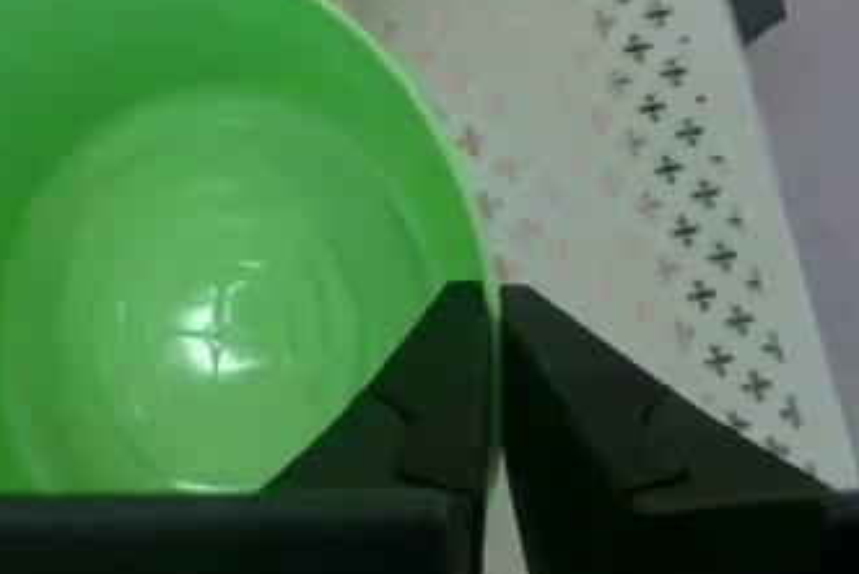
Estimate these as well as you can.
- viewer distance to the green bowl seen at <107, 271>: 6 inches
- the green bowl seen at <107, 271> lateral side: left
